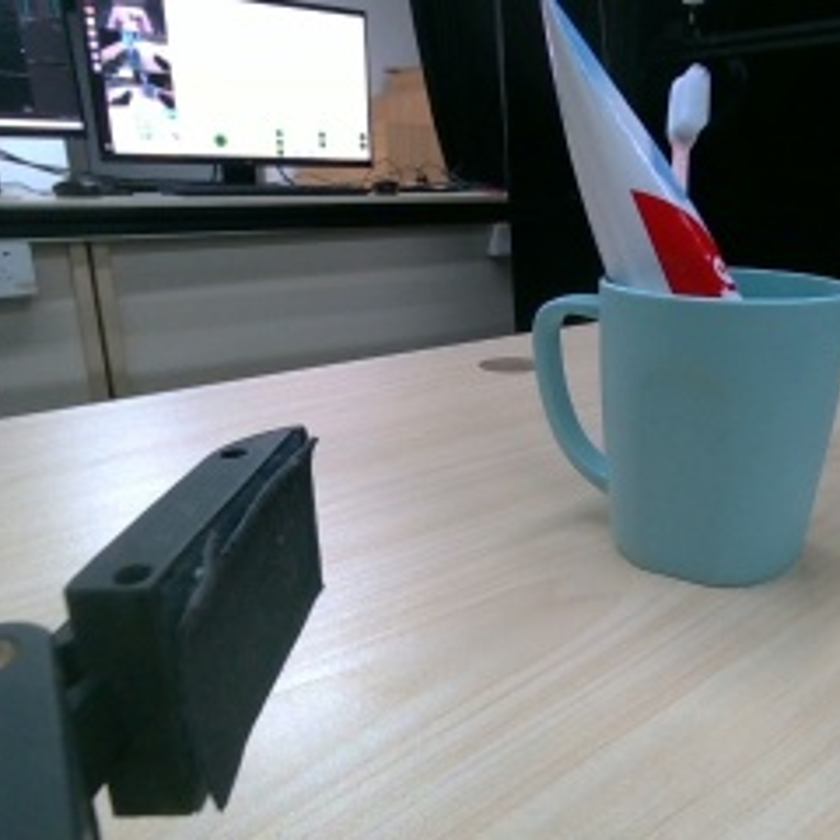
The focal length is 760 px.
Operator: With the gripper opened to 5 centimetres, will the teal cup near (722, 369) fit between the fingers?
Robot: Nope
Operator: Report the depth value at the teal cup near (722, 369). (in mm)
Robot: 243 millimetres
